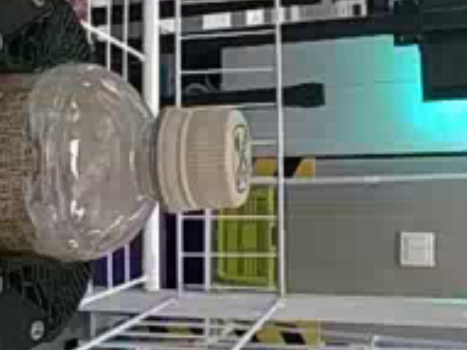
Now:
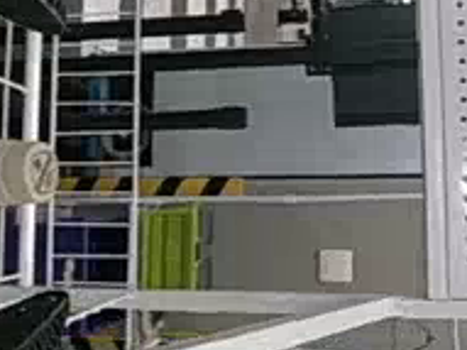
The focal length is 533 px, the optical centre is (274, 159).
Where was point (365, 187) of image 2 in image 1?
[447, 165]
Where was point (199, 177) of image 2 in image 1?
[270, 158]
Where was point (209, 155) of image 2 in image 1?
[279, 135]
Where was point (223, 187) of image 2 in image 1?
[297, 167]
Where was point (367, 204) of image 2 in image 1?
[450, 184]
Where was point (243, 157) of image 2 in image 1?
[315, 137]
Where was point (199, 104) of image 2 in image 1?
[267, 82]
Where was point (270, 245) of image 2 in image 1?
[346, 228]
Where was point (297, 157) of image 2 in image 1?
[372, 136]
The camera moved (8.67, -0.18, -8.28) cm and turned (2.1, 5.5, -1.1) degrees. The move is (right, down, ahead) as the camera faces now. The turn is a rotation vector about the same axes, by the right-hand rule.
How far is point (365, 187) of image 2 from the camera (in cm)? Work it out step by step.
Match in image 1: (447, 165)
Lens distortion: small
Without the rotation = (447, 165) rotated by (-2.1, -5.5, 1.1) degrees = (392, 187)
Parallax in x = 392 - 365 = 27 px
Pixels from centre = 392 - 274 = 118 px
Depth = (focal length * move right - pixels from centre * move ahead) / parallax = (533 * 8.67 - 118 * (-8.28)) / 27 = (4621.11 - (-977.04)) / 27 = 5598.15 / 27 = 207.3 cm
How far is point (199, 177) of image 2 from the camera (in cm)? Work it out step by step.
Match in image 1: (270, 158)
Lens distortion: small
Without the rotation = (270, 158) rotated by (-2.1, -5.5, 1.1) degrees = (218, 177)
Parallax in x = 218 - 199 = 19 px
Pixels from centre = 218 - 274 = -56 px
Depth = (focal length * move right - pixels from centre * move ahead) / parallax = (533 * 8.67 - (-56) * (-8.28)) / 19 = (4621.11 - 463.68) / 19 = 4157.43 / 19 = 218.8 cm
